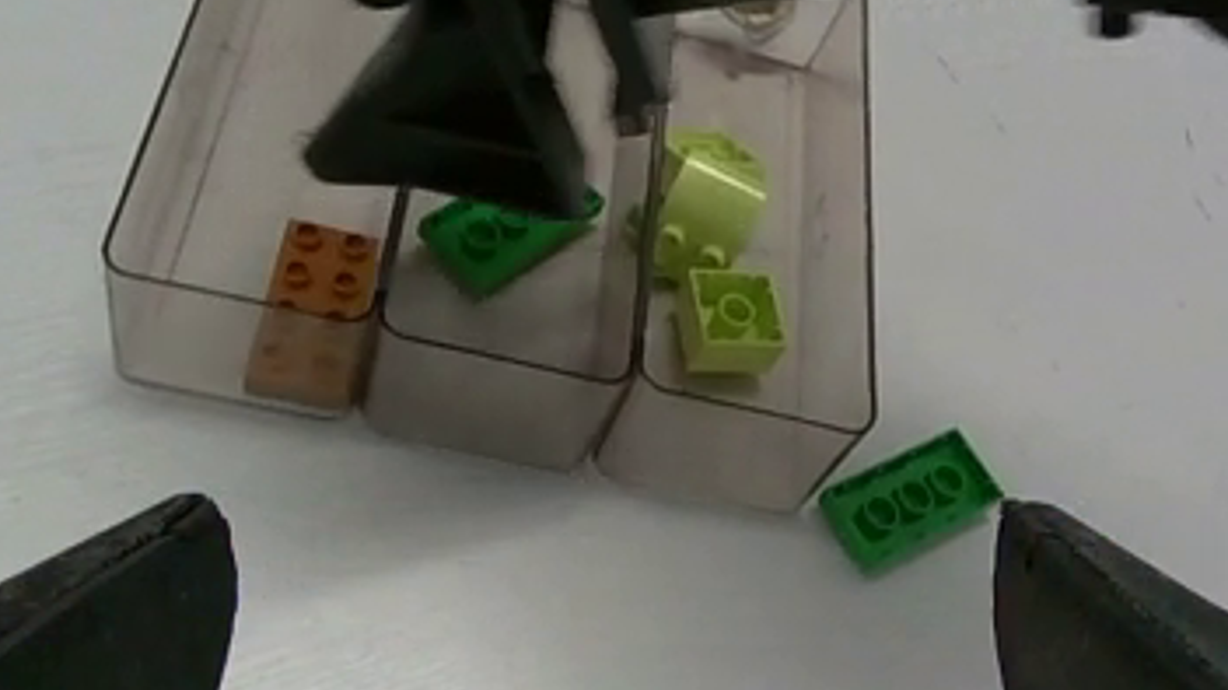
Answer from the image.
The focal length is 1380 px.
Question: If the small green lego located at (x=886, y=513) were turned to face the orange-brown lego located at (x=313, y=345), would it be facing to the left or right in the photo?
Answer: left

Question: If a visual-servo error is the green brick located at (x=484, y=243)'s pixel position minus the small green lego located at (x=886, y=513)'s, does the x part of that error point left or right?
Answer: left

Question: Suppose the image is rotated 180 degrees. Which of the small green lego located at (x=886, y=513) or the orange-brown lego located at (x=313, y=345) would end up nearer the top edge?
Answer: the small green lego

